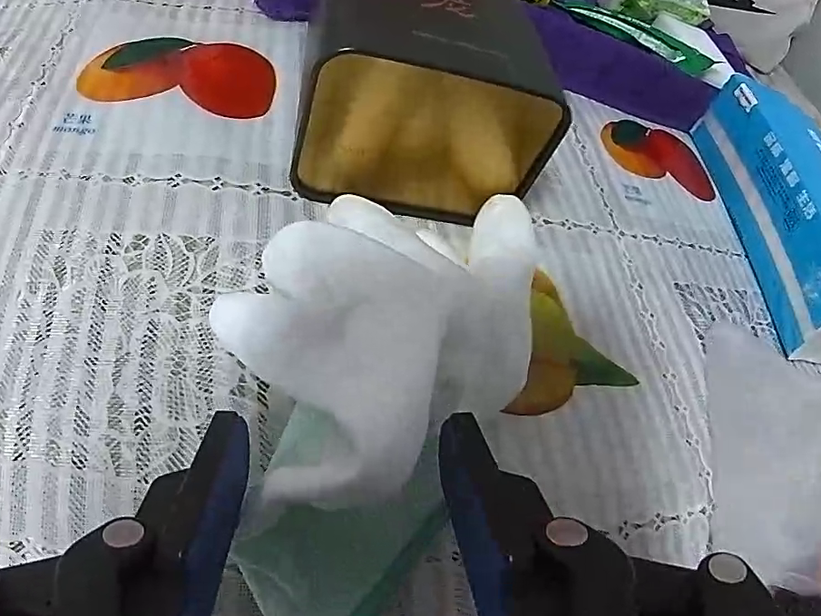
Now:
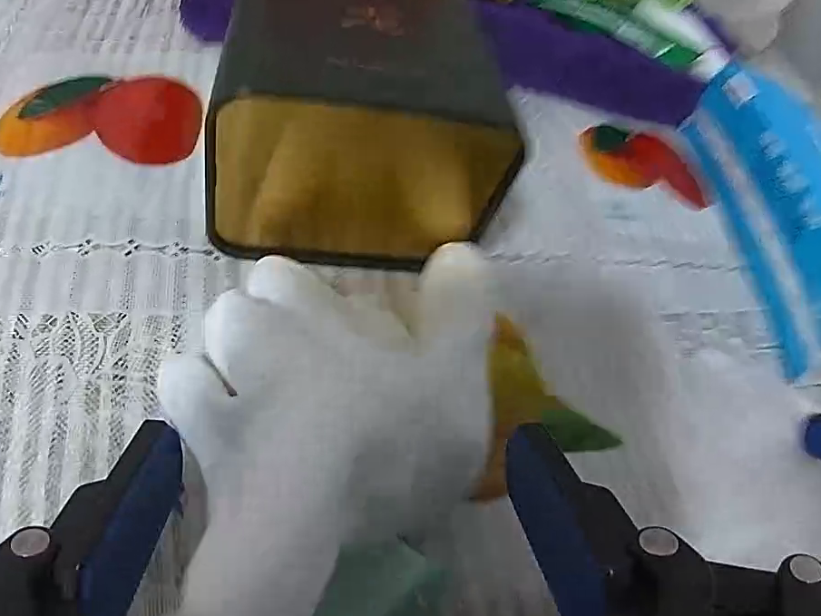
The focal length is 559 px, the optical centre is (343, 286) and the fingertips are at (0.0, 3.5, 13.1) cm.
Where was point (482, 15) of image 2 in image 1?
[530, 11]
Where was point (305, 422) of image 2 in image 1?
[375, 332]
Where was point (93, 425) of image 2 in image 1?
[184, 331]
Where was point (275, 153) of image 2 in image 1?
[364, 106]
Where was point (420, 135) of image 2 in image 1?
[479, 104]
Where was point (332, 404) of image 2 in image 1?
[398, 319]
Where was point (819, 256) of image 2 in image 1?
[813, 243]
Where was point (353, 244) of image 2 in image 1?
[411, 196]
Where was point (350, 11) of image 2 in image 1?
out of view
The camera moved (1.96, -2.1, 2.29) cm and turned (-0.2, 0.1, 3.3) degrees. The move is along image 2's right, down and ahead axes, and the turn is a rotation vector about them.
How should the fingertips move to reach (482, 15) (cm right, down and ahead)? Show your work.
In image 1: (530, 11)
Lens distortion: too large to triangulate
Estimated depth ≈ 22.1 cm
Right of the camera ≈ 6.1 cm
Down from the camera ≈ -12.0 cm
From the fingertips = (right, down, depth) − fingertips = (6.1, -12.0, 22.1) − (0.0, 3.5, 13.1) = (6.1, -15.5, 9.0) cm
Between the fingers? no
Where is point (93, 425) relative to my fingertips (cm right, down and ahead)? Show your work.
In image 1: (184, 331)
Lens distortion: too large to triangulate
Estimated depth ≈ 12.9 cm
Right of the camera ≈ -6.4 cm
Down from the camera ≈ 3.5 cm
From the fingertips = (right, down, depth) − fingertips = (-6.4, 3.5, 12.9) − (0.0, 3.5, 13.1) = (-6.4, 0.0, -0.2) cm
Between the fingers? no
